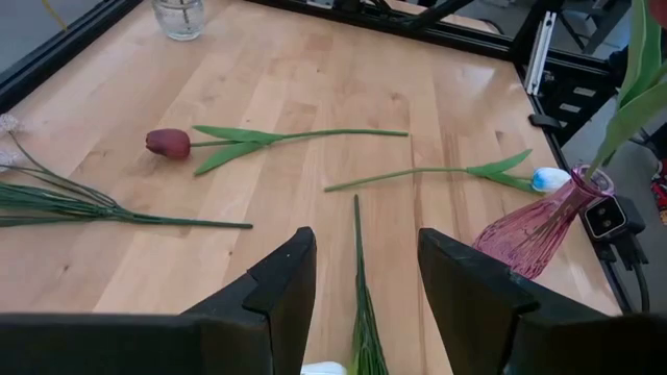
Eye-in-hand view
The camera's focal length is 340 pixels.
By how much should the gripper move forward to bring its tips level with the stem at pixel (346,185)? (Unit: cm) Leave out the unit. Answer: 28.5
From the camera, how far is the green leaf at pixel (237,150)? (Unit: cm) Leave out the unit. Answer: 40.7
How far should you strafe to line up with the dark red tulip bud at pixel (168,141)? (Unit: cm) Leave out the unit. Positive means right. Answer: -19.4
For the next grasp on the vase at pixel (519,240), shift left or shift right? Answer: right
How far across, left or right, is the green leaf at pixel (237,150) from the jaws? (Unit: cm) Leave out the unit. Use signs: + is right. Answer: -13.1
